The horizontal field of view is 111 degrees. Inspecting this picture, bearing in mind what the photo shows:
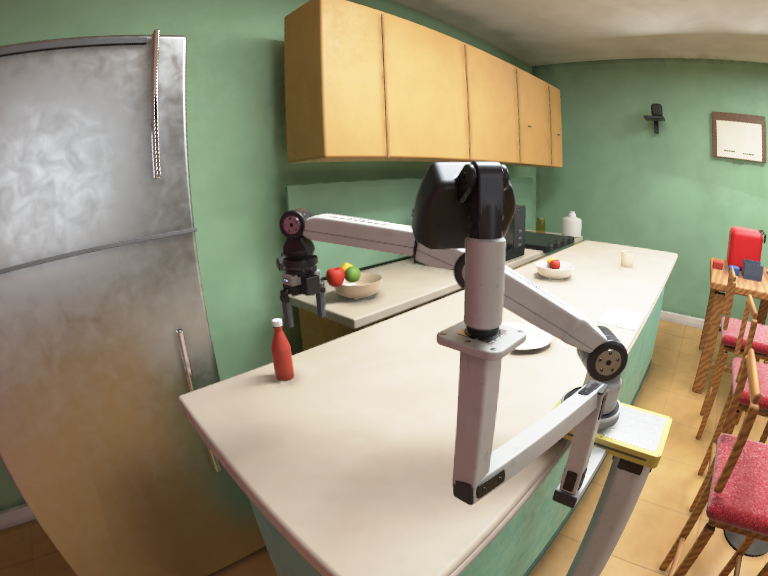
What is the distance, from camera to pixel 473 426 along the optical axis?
13.42 inches

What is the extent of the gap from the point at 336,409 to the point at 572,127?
4.45 m

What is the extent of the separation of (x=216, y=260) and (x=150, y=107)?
1.21 metres

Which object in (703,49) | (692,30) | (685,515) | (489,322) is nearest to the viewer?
(489,322)

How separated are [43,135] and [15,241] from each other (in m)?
0.29

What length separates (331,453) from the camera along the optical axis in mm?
782

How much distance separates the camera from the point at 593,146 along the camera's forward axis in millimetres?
3924

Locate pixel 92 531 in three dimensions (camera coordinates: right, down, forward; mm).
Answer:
(-993, 829, 911)

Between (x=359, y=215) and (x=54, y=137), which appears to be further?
(x=359, y=215)

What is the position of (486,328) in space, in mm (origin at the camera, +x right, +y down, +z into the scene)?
(83, 33, 312)

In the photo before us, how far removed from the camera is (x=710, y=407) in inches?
68.63

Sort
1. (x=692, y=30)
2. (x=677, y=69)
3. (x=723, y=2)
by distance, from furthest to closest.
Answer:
(x=677, y=69) → (x=692, y=30) → (x=723, y=2)

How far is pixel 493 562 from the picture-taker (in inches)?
33.58

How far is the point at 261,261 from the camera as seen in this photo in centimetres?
224.2

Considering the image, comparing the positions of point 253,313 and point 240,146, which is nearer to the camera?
point 240,146

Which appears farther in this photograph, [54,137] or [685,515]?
[685,515]

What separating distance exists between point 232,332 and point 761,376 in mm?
2773

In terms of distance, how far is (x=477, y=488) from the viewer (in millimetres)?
359

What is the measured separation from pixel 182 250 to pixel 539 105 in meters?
3.33

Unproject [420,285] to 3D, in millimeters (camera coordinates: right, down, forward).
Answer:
(201, -14, 2183)

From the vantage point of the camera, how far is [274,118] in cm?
211.3

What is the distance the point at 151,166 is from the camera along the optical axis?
37.67 inches

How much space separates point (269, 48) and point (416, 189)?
4.551 ft
